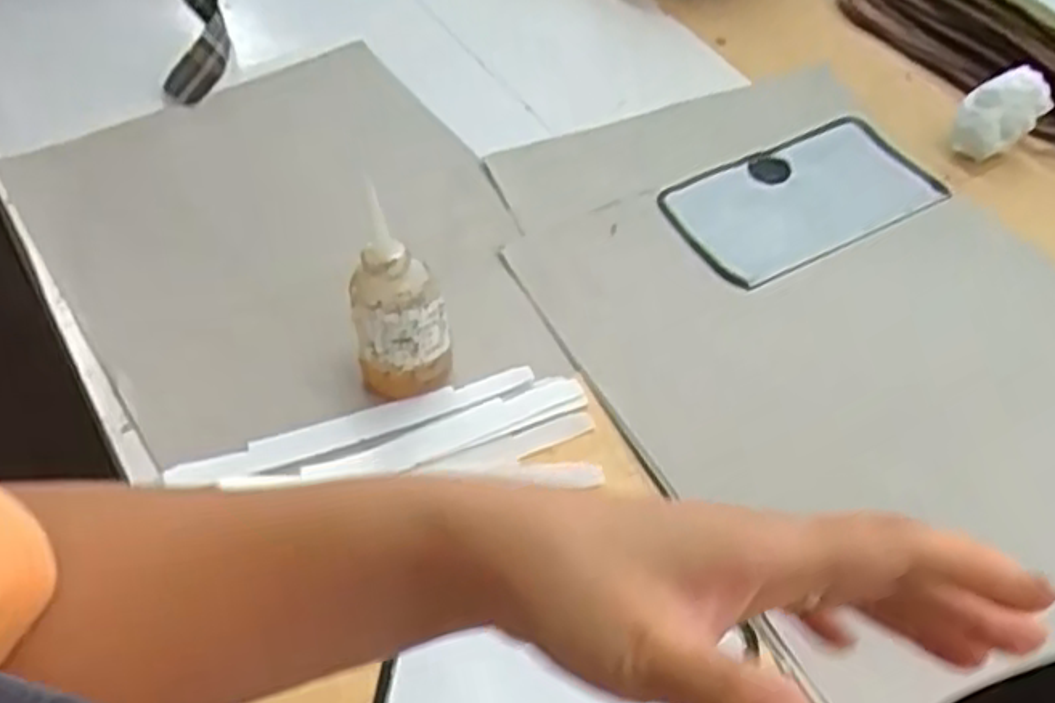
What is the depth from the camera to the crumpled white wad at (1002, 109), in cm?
81.9
